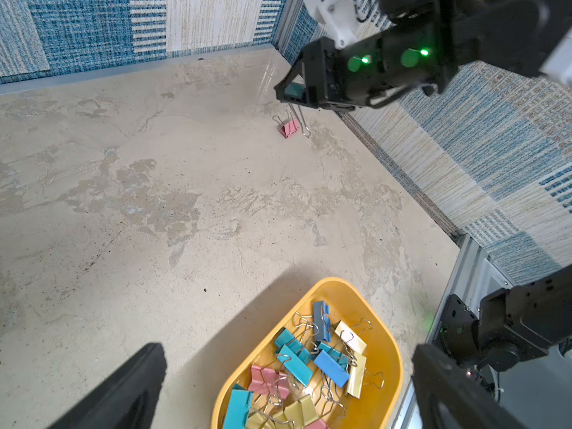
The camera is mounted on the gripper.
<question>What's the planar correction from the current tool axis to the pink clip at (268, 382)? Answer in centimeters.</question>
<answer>left by 2.8 centimeters, down by 23.4 centimeters</answer>
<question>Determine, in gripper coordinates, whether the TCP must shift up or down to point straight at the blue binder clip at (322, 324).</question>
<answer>down</answer>
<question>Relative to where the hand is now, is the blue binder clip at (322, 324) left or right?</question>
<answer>right</answer>
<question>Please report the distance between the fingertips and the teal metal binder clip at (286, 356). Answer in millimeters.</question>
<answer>273 millimeters</answer>
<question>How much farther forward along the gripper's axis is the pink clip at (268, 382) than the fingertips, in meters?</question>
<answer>0.132 meters</answer>
